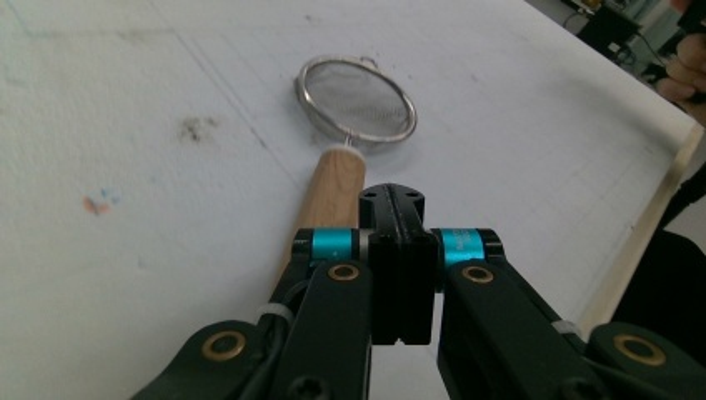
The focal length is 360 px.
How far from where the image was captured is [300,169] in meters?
0.168

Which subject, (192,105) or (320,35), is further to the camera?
(320,35)

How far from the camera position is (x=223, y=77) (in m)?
0.190

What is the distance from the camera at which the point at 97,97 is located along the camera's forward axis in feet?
0.497

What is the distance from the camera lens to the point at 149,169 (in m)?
0.139

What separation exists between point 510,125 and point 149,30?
249 mm

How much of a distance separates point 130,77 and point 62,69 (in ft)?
0.083

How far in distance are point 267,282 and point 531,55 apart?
422mm

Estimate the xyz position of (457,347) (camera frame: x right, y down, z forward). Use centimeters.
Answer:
(2.0, 2.8, 6.8)

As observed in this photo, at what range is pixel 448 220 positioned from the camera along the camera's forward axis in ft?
0.600

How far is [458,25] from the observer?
1.272ft

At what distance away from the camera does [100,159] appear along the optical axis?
134 millimetres

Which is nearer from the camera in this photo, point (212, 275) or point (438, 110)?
point (212, 275)

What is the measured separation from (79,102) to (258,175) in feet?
0.255

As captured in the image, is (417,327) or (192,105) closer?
(417,327)

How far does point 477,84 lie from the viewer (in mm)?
305

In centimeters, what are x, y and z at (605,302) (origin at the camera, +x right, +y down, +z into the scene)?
(13.3, 5.4, 18.7)
